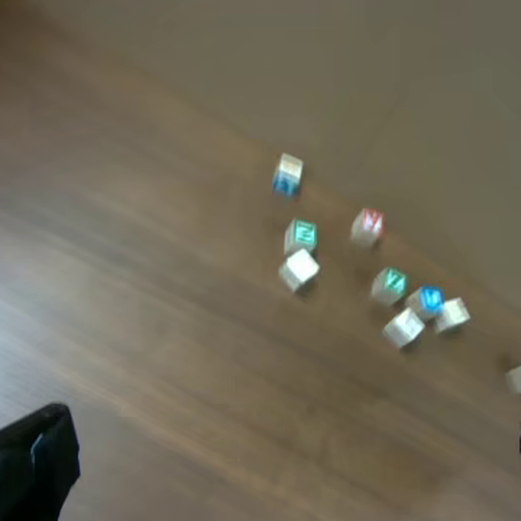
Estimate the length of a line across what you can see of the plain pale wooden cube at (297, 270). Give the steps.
Actual span ≈ 4.4 cm
Endpoints: (285, 283), (311, 257)
Apparent span = √((311 − 285)² + (283 − 257)²) = 37 px
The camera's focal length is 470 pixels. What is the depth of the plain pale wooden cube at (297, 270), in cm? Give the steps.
Distance from the camera = focal length × actual span / apparent span = 470 × 4.4 / 37 = 55.9 cm
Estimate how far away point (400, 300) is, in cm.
61.7
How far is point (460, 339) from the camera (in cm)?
62.5
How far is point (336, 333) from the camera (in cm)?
55.3
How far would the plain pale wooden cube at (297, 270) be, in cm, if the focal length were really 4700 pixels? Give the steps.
Distance from the camera = focal length × actual span / apparent span = 4700 × 4.4 / 37 = 558.9 cm
